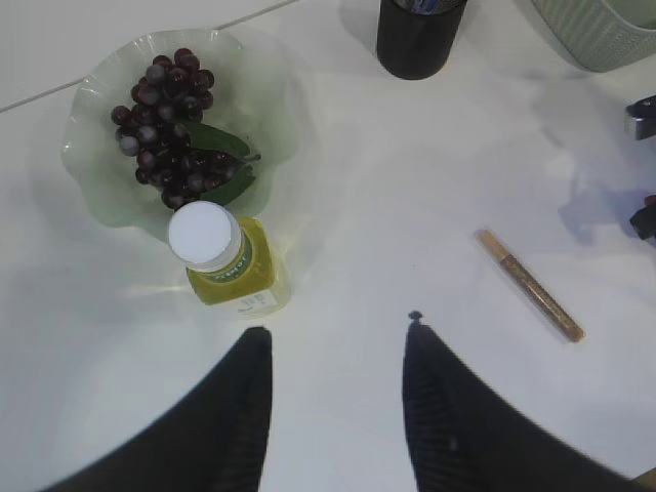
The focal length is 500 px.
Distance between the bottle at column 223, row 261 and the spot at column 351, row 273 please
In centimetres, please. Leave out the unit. 20.9
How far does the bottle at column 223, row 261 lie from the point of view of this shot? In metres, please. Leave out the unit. 0.302
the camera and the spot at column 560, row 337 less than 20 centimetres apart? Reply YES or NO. NO
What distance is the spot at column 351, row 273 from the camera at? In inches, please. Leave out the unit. 19.4
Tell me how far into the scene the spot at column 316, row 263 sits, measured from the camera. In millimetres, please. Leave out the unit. 495
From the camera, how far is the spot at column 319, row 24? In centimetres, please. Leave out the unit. 57.0
